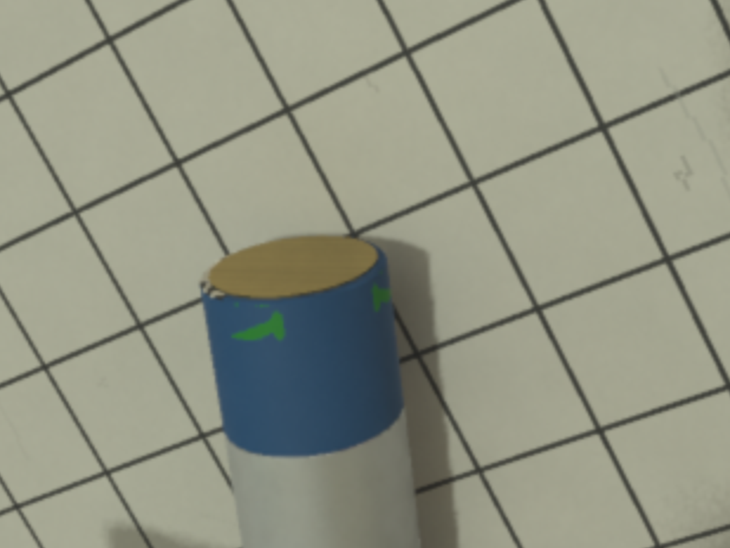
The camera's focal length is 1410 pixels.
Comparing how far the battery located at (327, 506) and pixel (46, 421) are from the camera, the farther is pixel (46, 421).
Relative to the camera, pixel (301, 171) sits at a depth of 11.3 cm.
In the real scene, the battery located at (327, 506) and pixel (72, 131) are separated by 3.8 cm, point to point.
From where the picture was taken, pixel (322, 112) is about 11.0 cm away.
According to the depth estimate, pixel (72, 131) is 11.9 cm from the camera.
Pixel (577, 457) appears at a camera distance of 11.4 cm.
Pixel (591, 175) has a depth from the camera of 10.5 cm.
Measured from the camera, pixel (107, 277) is 12.3 cm away.
